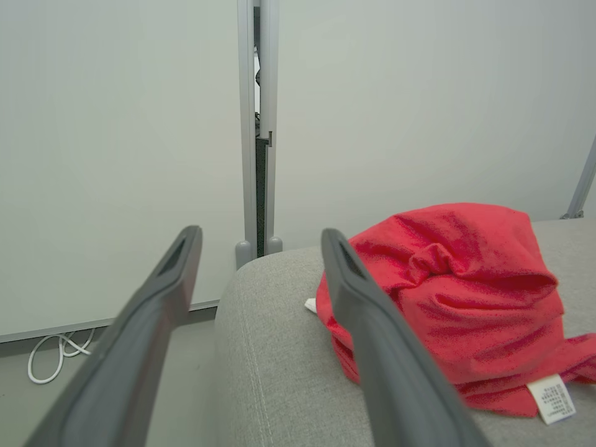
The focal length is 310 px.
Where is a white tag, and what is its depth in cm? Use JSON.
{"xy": [550, 397], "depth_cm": 20.8}
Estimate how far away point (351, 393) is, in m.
0.245
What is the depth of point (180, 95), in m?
0.588
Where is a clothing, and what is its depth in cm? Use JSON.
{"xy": [459, 292], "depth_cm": 19.4}
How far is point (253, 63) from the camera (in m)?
0.601
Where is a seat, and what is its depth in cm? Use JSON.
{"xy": [278, 373], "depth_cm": 28.1}
